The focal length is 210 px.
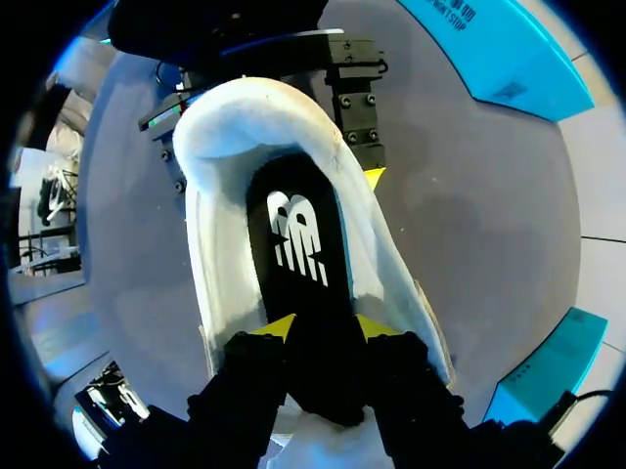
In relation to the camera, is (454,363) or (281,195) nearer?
(281,195)

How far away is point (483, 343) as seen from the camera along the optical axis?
0.17 meters

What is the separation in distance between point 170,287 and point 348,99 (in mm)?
219

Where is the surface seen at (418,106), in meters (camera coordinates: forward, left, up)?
(0.154, -0.088, 0.130)

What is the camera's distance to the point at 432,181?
0.522 feet

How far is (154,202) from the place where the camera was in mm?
155

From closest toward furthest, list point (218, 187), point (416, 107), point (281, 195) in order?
point (218, 187)
point (281, 195)
point (416, 107)

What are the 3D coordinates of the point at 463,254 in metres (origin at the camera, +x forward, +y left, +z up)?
(0.164, -0.129, -0.013)

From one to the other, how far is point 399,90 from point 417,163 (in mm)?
80

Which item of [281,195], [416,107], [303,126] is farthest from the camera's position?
[416,107]

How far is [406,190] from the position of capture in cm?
15.9

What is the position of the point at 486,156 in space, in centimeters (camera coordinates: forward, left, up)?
(15.8, -17.2, 9.0)

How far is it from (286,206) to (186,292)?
0.459 feet

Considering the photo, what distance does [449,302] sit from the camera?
167 millimetres

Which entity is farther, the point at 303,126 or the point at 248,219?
the point at 248,219

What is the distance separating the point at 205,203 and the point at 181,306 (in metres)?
0.15

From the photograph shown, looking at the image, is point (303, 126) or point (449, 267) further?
point (449, 267)

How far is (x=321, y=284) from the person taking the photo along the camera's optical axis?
115mm

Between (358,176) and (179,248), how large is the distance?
176 mm

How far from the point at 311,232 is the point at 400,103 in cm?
15.2

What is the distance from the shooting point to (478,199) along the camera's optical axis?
0.528 ft

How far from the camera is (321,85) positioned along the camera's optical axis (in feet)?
0.50

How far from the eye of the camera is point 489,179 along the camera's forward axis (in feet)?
0.52
